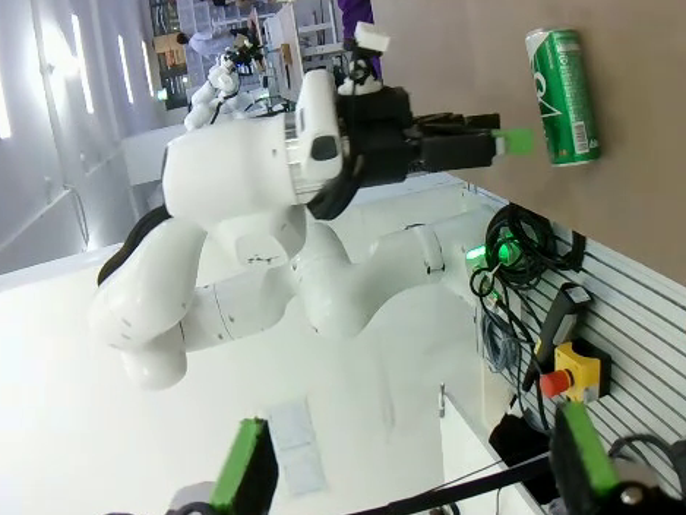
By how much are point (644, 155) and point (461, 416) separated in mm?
917

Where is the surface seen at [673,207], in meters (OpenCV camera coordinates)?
(0.284, -0.044, 0.396)

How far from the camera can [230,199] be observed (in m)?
0.432

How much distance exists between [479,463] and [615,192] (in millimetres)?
856

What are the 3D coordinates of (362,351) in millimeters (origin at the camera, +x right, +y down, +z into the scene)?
(44, 223, 1246)

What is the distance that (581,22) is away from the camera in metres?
0.450

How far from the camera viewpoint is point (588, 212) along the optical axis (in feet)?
1.731

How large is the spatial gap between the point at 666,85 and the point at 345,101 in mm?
270

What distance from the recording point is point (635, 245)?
0.459 m

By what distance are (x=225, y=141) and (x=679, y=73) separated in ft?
1.236

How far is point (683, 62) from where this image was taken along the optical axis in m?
0.340

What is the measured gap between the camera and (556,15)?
0.482 meters

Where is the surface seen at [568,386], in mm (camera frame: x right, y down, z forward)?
(317, 183, 692)

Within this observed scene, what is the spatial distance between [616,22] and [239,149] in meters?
0.353

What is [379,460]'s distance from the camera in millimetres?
1346

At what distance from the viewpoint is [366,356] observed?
49.25 inches

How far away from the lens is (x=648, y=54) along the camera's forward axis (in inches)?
14.94
